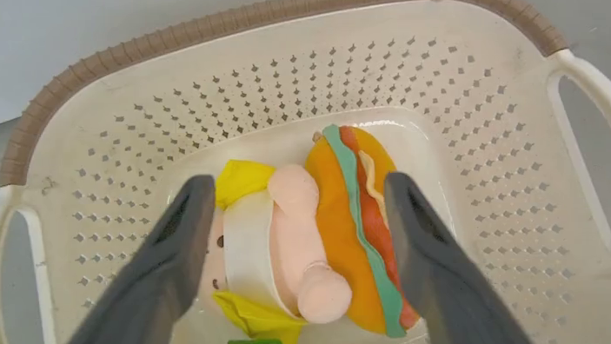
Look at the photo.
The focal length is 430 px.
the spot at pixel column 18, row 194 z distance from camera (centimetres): 21
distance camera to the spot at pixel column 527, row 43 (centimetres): 22
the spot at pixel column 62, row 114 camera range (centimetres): 22
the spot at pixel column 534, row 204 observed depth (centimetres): 26
